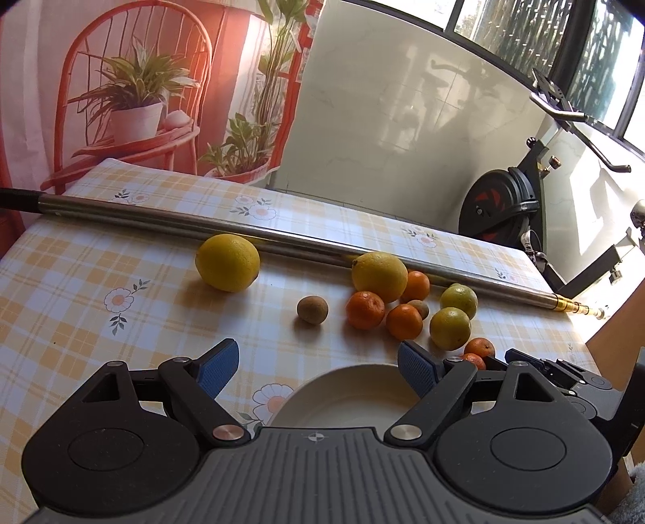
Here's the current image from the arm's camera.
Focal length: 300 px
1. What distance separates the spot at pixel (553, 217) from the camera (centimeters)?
Around 105.2 centimeters.
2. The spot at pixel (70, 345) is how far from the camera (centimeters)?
Around 19.0 centimeters.
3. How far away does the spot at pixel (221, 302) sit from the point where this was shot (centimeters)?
Around 27.8 centimeters.
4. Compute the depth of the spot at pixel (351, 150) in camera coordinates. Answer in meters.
Around 1.328 meters.
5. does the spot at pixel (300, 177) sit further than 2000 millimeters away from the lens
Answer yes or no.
No.
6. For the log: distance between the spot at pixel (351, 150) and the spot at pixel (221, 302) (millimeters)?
Around 1235 millimeters.
